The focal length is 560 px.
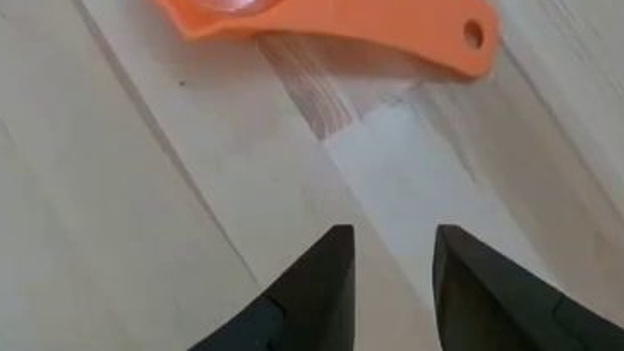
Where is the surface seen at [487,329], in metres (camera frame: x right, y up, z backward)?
(0.024, -0.021, -0.074)

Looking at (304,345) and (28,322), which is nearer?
(304,345)

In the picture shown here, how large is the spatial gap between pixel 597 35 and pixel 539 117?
0.041 m

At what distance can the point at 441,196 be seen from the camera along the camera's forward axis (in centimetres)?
19.5

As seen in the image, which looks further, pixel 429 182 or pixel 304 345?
pixel 429 182

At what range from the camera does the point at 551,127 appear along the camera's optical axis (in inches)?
7.85

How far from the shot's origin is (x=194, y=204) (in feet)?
0.628

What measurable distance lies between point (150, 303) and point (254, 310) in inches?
5.05

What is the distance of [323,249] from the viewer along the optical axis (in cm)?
9.3

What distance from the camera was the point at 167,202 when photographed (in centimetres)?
19.1

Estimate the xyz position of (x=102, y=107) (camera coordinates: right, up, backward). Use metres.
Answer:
(-0.072, 0.024, -0.193)

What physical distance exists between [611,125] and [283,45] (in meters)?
0.126

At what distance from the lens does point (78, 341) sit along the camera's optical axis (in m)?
0.186

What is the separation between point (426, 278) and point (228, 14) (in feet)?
0.373

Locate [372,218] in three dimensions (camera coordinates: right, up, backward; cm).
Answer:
(2.2, -1.5, -19.4)

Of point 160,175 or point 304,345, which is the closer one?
point 304,345

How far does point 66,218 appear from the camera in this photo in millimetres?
189

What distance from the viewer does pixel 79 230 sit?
0.189 m

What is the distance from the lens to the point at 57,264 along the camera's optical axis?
188 mm

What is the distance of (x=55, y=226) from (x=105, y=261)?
20 millimetres

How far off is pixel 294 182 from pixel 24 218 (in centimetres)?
9.0
